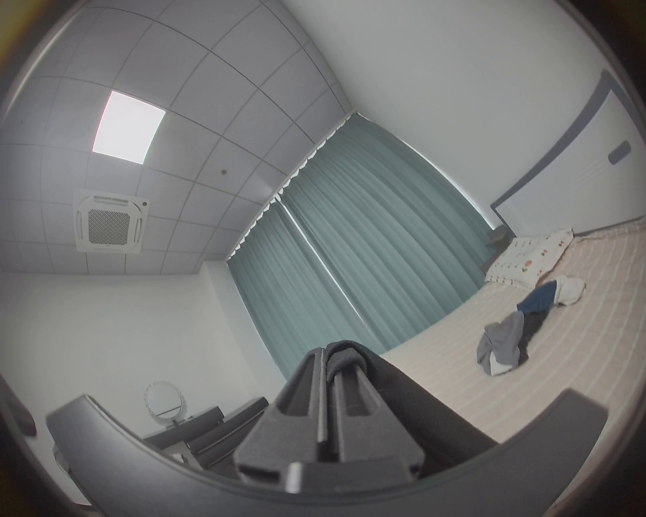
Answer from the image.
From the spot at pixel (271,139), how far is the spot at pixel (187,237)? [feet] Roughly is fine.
6 feet
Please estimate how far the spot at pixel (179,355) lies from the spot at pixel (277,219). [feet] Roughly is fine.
8 feet
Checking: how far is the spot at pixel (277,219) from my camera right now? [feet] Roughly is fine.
8 feet
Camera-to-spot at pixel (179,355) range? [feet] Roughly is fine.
6 feet
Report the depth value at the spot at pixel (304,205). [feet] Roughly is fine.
8 feet
